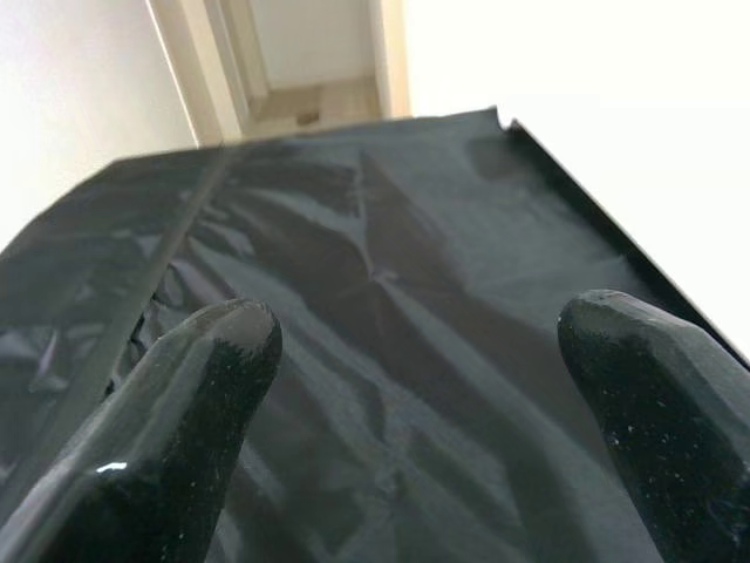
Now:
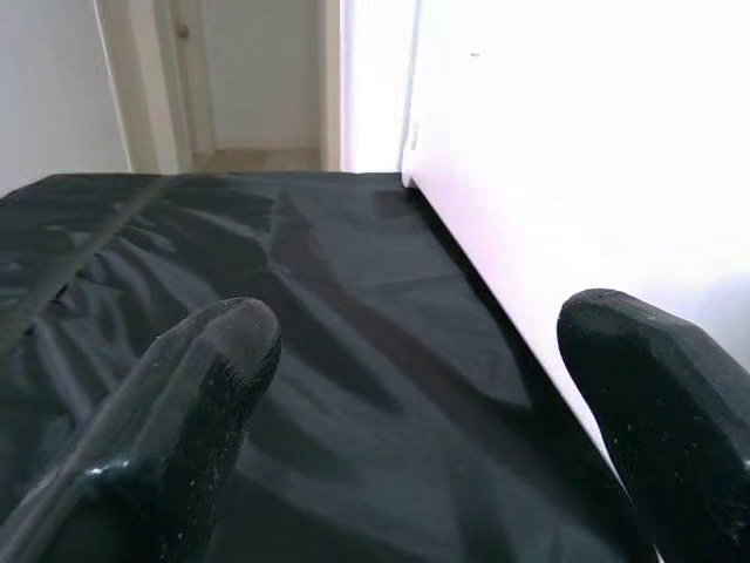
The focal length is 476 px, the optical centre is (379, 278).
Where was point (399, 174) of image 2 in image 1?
[493, 111]
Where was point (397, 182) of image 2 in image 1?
[493, 122]
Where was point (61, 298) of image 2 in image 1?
[139, 336]
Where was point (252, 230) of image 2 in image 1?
[337, 213]
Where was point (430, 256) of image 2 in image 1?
[565, 231]
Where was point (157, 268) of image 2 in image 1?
[238, 279]
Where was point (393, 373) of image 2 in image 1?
[568, 438]
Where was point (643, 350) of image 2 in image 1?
on the gripper
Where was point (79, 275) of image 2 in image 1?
[154, 298]
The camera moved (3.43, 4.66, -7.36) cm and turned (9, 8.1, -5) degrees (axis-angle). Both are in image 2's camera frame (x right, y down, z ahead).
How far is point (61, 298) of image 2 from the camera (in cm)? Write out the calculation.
Match in image 1: (139, 336)
Lens distortion: small
Corrected for the turn = (139, 336) rotated by (-9, -8.1, 5) degrees = (30, 396)
Parallax in y = 396 - 298 = 98 px
Pixels from centre = 396 - 278 = 118 px
Depth = (focal length * move down - pixels from centre * move ahead) / parallax = (476 * 4.66 - 118 * (-7.36)) / 98 = (2218.16 - (-868.48)) / 98 = 3086.64 / 98 = 31.5 cm
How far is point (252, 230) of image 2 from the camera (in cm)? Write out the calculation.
Match in image 1: (337, 213)
Lens distortion: small
Corrected for the turn = (337, 213) rotated by (-9, -8.1, 5) degrees = (271, 281)
Parallax in y = 281 - 230 = 51 px
Pixels from centre = 281 - 278 = 3 px
Depth = (focal length * move down - pixels from centre * move ahead) / parallax = (476 * 4.66 - 3 * (-7.36)) / 51 = (2218.16 - (-22.08)) / 51 = 2240.24 / 51 = 43.9 cm
